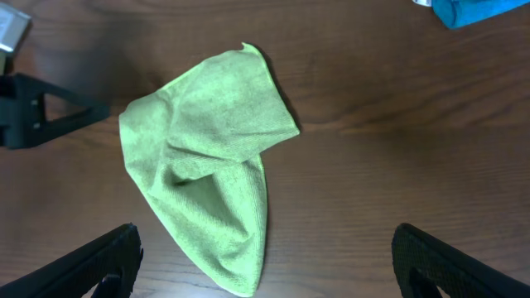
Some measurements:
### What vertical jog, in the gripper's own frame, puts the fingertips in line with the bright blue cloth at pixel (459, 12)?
86 mm up

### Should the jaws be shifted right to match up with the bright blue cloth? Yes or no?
Yes

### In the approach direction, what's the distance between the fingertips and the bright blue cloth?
~288 mm

